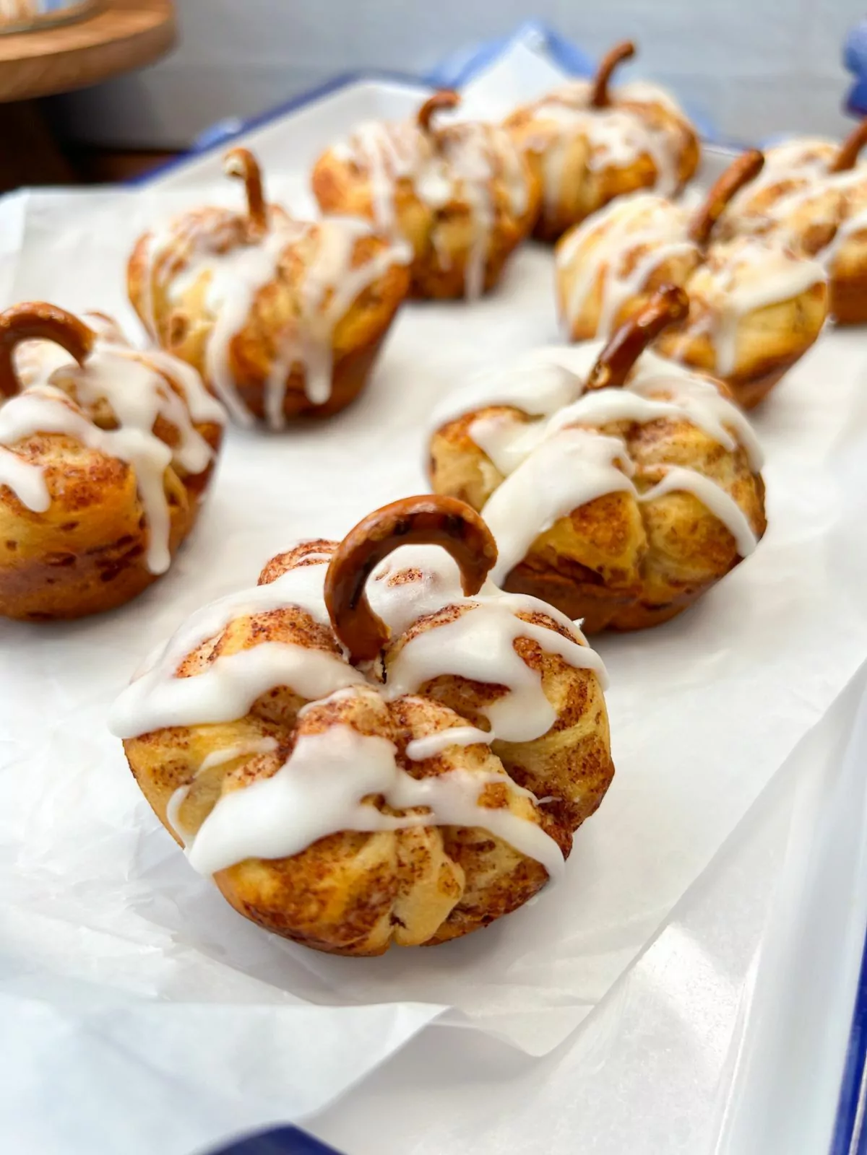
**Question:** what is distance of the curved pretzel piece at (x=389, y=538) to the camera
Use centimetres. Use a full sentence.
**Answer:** The distance between the lens and the curved pretzel piece at (x=389, y=538) is 26.6 cm.

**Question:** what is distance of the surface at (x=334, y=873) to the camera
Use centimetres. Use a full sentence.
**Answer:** The distance between the lens and the surface at (x=334, y=873) is 26.3 cm.

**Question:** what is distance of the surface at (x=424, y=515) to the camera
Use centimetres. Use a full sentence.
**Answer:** The distance between the lens and the surface at (x=424, y=515) is 26.5 cm.

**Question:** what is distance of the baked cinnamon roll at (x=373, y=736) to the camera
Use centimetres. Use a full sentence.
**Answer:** The distance between the lens and the baked cinnamon roll at (x=373, y=736) is 26.8 cm.

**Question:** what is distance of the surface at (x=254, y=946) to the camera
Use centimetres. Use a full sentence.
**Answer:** The distance between the lens and the surface at (x=254, y=946) is 28.7 cm.

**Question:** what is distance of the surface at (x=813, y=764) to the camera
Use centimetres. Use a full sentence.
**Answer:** The distance between the lens and the surface at (x=813, y=764) is 31.5 cm.

